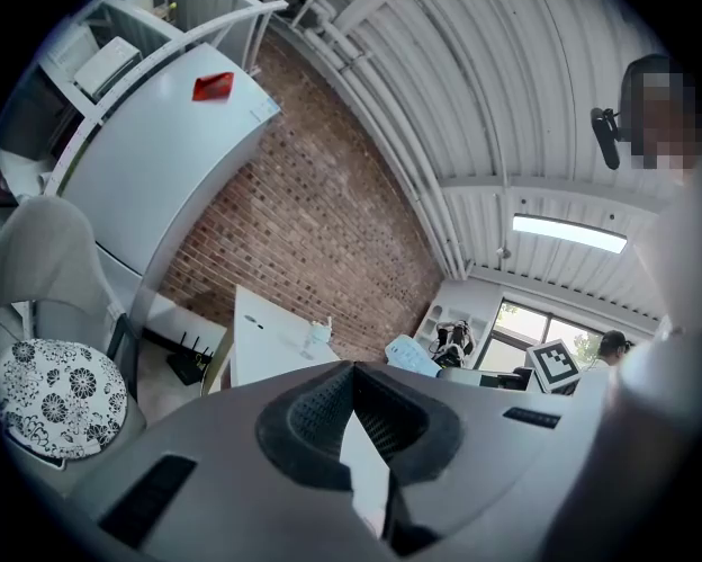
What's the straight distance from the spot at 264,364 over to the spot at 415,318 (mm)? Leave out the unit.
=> 2960
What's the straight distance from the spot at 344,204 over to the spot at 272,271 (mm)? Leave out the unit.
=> 918
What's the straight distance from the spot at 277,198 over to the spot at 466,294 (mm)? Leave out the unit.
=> 3426
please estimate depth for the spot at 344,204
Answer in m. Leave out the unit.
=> 1.571
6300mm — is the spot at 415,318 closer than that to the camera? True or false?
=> True
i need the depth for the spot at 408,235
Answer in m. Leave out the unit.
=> 2.286
